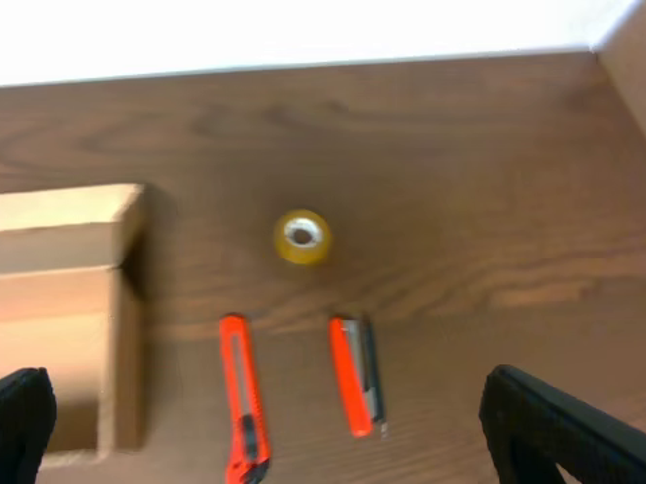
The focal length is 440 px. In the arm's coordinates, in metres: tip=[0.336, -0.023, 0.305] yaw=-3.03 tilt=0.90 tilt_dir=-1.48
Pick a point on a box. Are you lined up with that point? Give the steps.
Box: pixel (12, 300)
Where the gripper would land if it went straight down: (252, 445)
Gap right in the picture ~ -0.208 m
Gap up in the picture ~ 0.111 m
Picture right, in the arm's axes = (cos(yaw), sin(yaw)) = (cos(-3.03), sin(-3.03)) = (-0.994, -0.111)
Picture up, in the arm's axes = (-sin(yaw), cos(yaw)) = (0.111, -0.994)
Move = gap right * picture right + gap up * picture up = -0.208 * (-0.994, -0.111) + 0.111 * (0.111, -0.994) = (0.219, -0.087) m
New position = tip + move = (0.336, -0.023) + (0.219, -0.087) = (0.555, -0.110) m
Length of the move = sqrt(0.219**2 + (-0.087)**2) = 0.236 m
Lined up (within 0.02 m)? 0.236 >= 0.02, so no
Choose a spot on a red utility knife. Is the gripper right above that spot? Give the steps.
Red utility knife: pixel (249, 455)
Where the gripper would land if it went straight down: (252, 445)
Gap right in the picture ~ -0.003 m
Gap up in the picture ~ -0.008 m
Picture right, in the arm's axes = (cos(yaw), sin(yaw)) = (cos(-3.03), sin(-3.03)) = (-0.994, -0.111)
Picture up, in the arm's axes = (-sin(yaw), cos(yaw)) = (0.111, -0.994)
Move = gap right * picture right + gap up * picture up = -0.003 * (-0.994, -0.111) + (-0.008) * (0.111, -0.994) = (0.002, 0.008) m
New position = tip + move = (0.336, -0.023) + (0.002, 0.008) = (0.338, -0.015) m
Length of the move = sqrt(0.002**2 + 0.008**2) = 0.008 m
Lined up (within 0.02 m)? 0.008 < 0.02, so yes
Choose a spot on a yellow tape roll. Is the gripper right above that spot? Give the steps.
Yellow tape roll: pixel (303, 233)
Where the gripper would land if it went straight down: (252, 445)
Gap right in the picture ~ 0.052 m
Gap up in the picture ~ 0.205 m
Picture right, in the arm's axes = (cos(yaw), sin(yaw)) = (cos(-3.03), sin(-3.03)) = (-0.994, -0.111)
Picture up, in the arm's axes = (-sin(yaw), cos(yaw)) = (0.111, -0.994)
Move = gap right * picture right + gap up * picture up = 0.052 * (-0.994, -0.111) + 0.205 * (0.111, -0.994) = (-0.029, -0.210) m
New position = tip + move = (0.336, -0.023) + (-0.029, -0.210) = (0.307, -0.233) m
Length of the move = sqrt((-0.029)**2 + (-0.210)**2) = 0.212 m
Lined up (within 0.02 m)? 0.212 >= 0.02, so no
